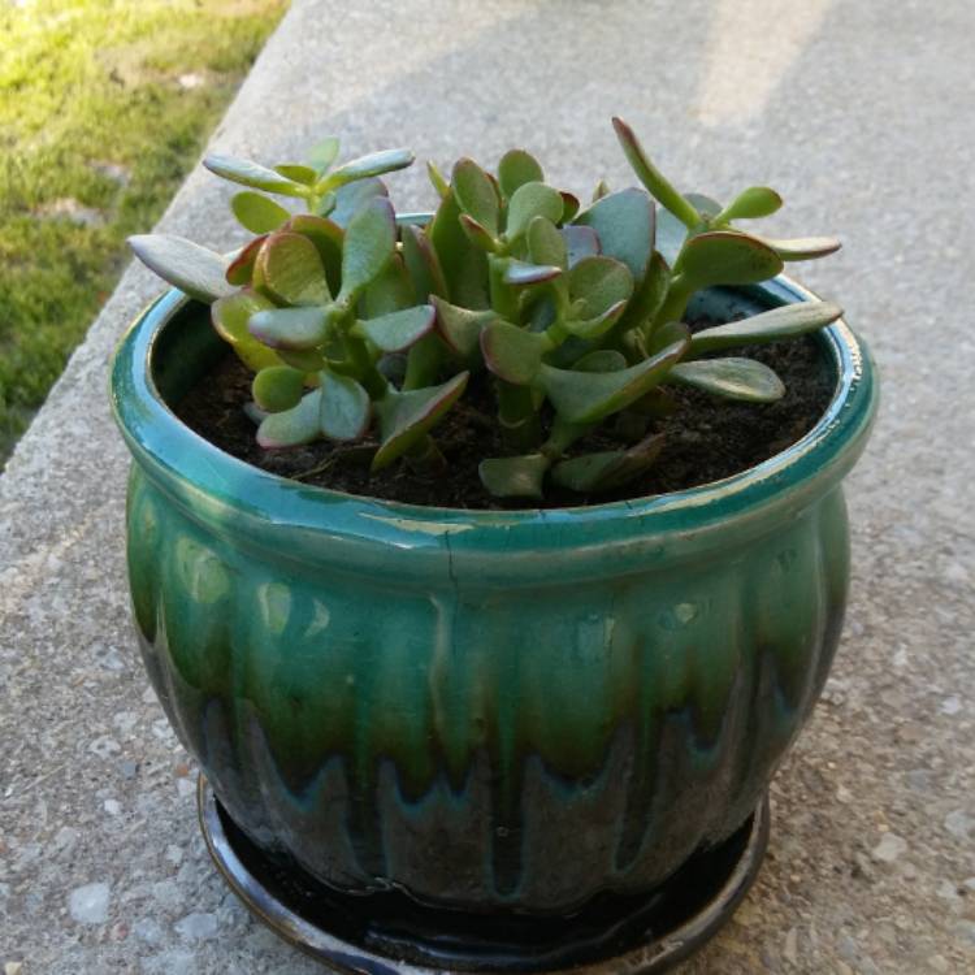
The estimated depth of the teal glazed pot at pixel (481, 648) from the camera is 43.9 centimeters.
The thick fleshy leaf at pixel (605, 386) sits 45.2 centimeters from the camera.
The jade plant at pixel (485, 311) lies at roughly 47.0 centimeters from the camera.
The pot rim at pixel (485, 531) lies at roughly 42.6 centimeters from the camera.
Along the camera's viewing axis, the spot at pixel (345, 414) is 44.4 centimeters out.
